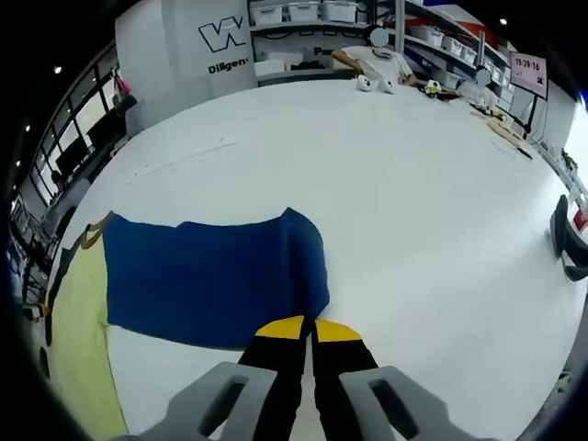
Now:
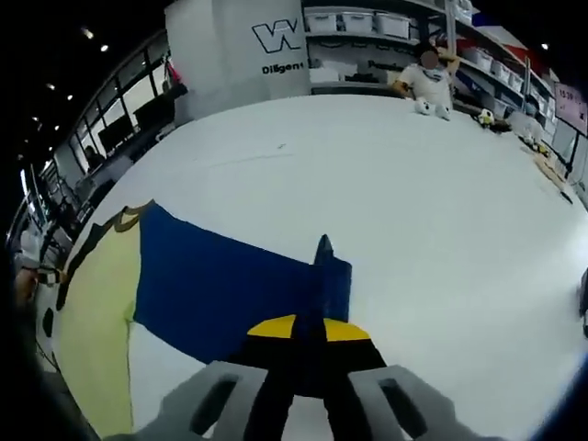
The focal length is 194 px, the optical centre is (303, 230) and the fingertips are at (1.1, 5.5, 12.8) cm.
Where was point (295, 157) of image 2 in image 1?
[246, 145]
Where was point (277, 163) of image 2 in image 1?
[229, 152]
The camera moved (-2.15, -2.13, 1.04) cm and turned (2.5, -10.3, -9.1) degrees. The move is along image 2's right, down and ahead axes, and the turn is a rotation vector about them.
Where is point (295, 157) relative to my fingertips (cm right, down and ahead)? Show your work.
Match in image 1: (246, 145)
Lens distortion: small
Corrected for the turn = (246, 145) rotated by (-2.5, 10.3, 9.1) degrees = (296, 152)
Parallax in y = 152 - 157 = -5 px, too small to triangulate
Depth by eye ~ 30.3 cm
Right of the camera ~ -1.4 cm
Down from the camera ~ -11.9 cm
Offset = (right, down, depth) - fingertips = (-1.4, -11.9, 30.3) - (1.1, 5.5, 12.8) = (-2.5, -17.4, 17.5) cm
Would the fingertips close on that exact spot? no
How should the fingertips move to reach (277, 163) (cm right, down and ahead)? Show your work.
Match in image 1: (229, 152)
Lens distortion: too large to triangulate
Depth by eye ~ 29.8 cm
Right of the camera ~ -4.4 cm
Down from the camera ~ -10.8 cm
Offset = (right, down, depth) - fingertips = (-4.4, -10.8, 29.8) - (1.1, 5.5, 12.8) = (-5.5, -16.3, 17.0) cm
Would the fingertips close on that exact spot? no
